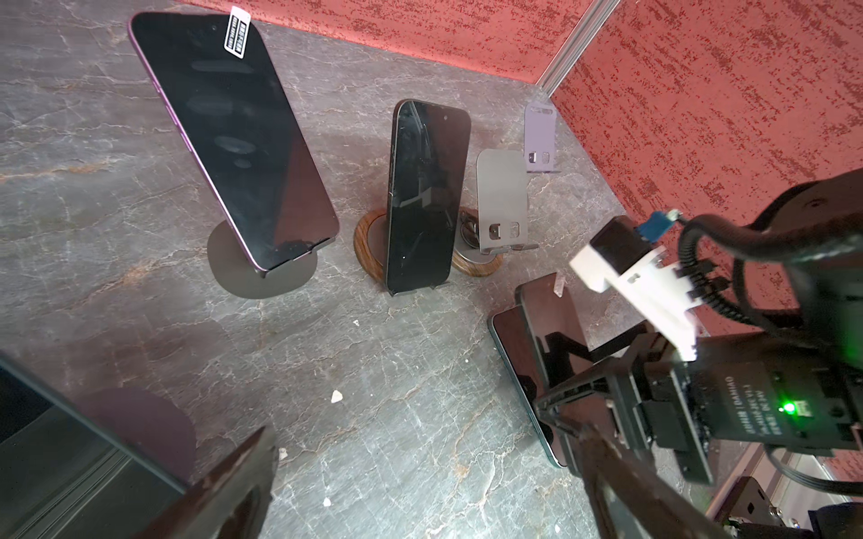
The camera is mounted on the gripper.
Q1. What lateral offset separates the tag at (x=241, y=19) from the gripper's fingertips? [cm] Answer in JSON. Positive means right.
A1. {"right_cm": -12}

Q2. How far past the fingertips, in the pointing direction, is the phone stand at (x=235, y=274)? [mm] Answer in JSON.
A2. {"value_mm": 161}

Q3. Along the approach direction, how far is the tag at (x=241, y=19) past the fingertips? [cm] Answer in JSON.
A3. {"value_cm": 18}

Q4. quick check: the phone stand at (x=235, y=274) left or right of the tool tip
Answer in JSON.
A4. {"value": "left"}

